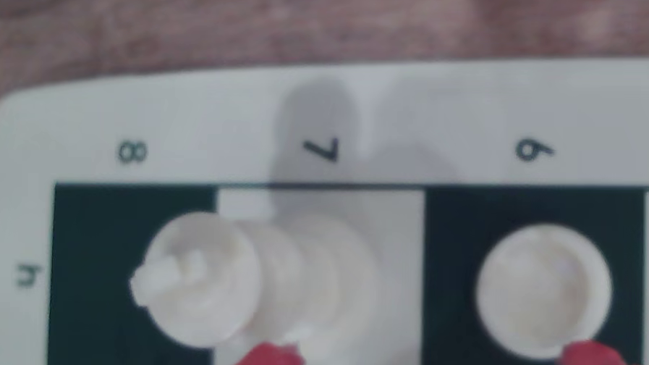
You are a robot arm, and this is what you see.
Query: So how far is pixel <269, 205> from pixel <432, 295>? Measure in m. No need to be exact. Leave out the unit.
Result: 0.03
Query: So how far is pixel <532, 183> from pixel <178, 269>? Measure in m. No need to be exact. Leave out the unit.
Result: 0.07
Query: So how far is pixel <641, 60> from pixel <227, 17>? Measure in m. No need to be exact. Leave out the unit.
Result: 0.08
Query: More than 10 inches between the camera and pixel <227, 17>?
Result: no
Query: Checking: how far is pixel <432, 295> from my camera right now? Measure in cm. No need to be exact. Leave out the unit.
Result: 15
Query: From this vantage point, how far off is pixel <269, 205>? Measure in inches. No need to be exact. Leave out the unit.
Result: 6
